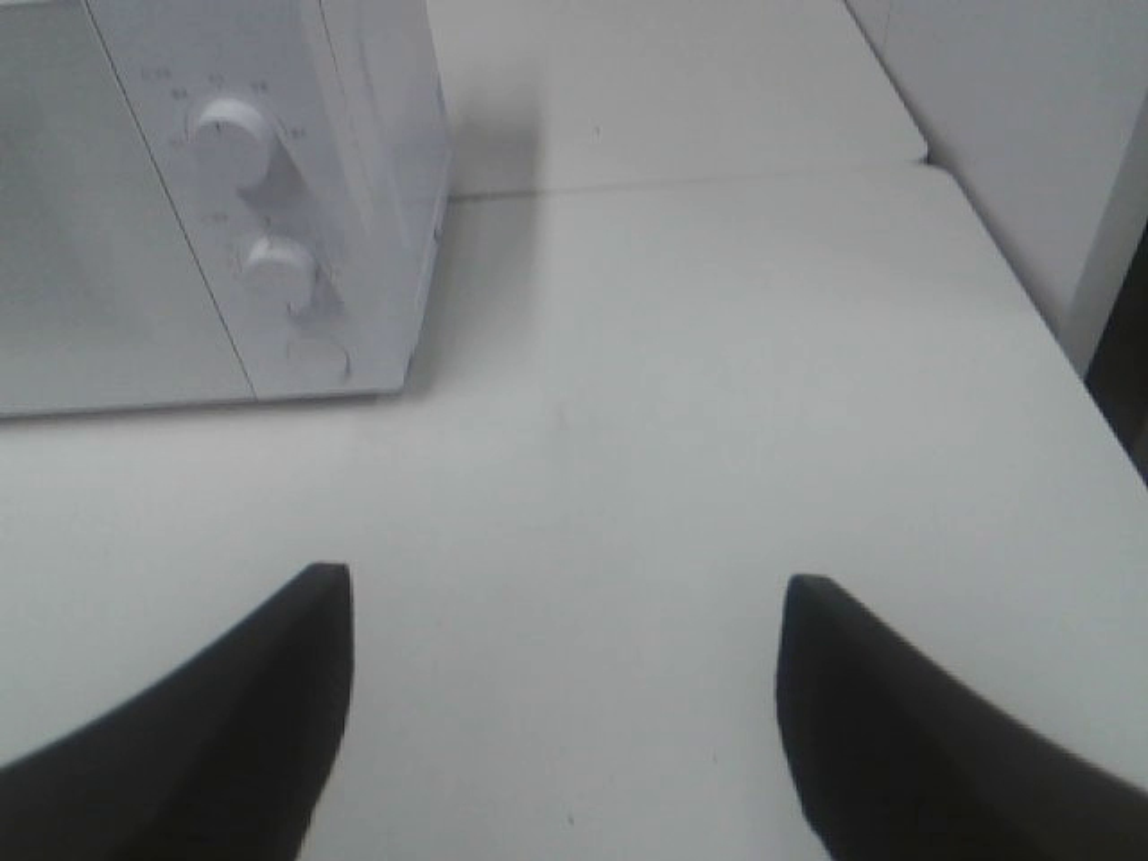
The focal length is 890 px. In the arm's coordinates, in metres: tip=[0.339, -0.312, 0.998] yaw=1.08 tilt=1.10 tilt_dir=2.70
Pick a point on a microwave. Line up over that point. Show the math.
Microwave: at (217, 200)
Going straight down, the gripper lands: below the image
Error right in the image ≈ -0.191 m
Error up in the image ≈ 0.329 m
Image right, in the arm's axes = (cos(yaw), sin(yaw)) = (cos(1.08), sin(1.08)) = (0.471, 0.882)
Image up, in the arm's axes = (-sin(yaw), cos(yaw)) = (-0.882, 0.471)
Move = error right * image right + error up * image up = -0.191 * (0.471, 0.882) + 0.329 * (-0.882, 0.471) = (-0.380, -0.014) m
Goal = tip + move = (0.339, -0.312) + (-0.380, -0.014) = (-0.041, -0.326) m
Distance to move = sqrt((-0.380)^2 + (-0.014)^2) = 0.380 m
Lined up already (within 0.02 m)? 0.380 >= 0.02, so no
